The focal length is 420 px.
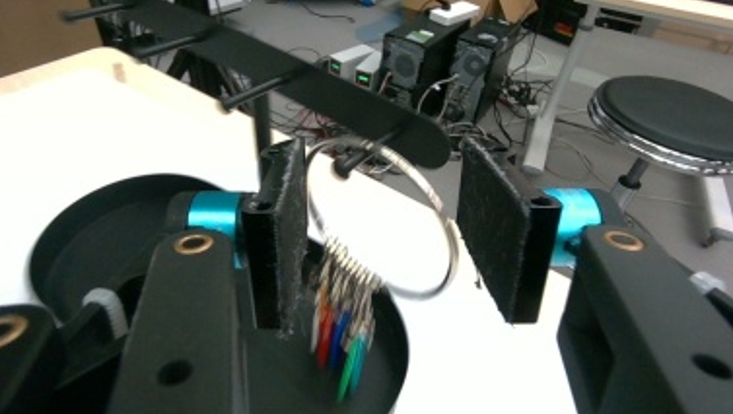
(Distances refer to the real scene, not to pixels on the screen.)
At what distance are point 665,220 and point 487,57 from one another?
0.807 m

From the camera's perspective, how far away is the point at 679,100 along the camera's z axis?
89.8cm

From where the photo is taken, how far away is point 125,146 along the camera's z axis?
1.435 ft

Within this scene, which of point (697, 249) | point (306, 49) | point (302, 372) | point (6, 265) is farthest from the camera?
point (306, 49)

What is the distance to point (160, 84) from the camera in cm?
54.8

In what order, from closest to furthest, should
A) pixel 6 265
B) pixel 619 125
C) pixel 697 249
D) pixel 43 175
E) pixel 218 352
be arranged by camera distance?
pixel 218 352 < pixel 6 265 < pixel 43 175 < pixel 619 125 < pixel 697 249

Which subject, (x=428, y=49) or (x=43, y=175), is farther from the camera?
(x=428, y=49)

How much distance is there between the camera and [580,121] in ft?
5.949

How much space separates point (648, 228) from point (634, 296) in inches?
62.31

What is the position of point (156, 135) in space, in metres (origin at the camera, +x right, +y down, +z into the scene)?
(-0.233, -0.080, 0.457)

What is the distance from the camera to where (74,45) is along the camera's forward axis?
5.286 feet

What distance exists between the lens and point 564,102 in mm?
1930

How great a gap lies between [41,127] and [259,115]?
35.4cm

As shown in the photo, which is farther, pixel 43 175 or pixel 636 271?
pixel 43 175

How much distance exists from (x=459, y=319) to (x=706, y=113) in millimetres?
853

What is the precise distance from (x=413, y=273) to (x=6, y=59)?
6.092 ft

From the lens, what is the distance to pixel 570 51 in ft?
4.875

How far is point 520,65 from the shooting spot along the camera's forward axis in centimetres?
219.6

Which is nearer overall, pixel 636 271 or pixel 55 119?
pixel 636 271

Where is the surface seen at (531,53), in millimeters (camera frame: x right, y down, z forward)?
(900, -840, 2313)

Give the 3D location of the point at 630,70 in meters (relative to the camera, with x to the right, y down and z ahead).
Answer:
(0.919, -0.475, 1.486)

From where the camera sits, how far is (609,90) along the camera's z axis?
0.902m

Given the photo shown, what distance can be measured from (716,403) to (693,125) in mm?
994
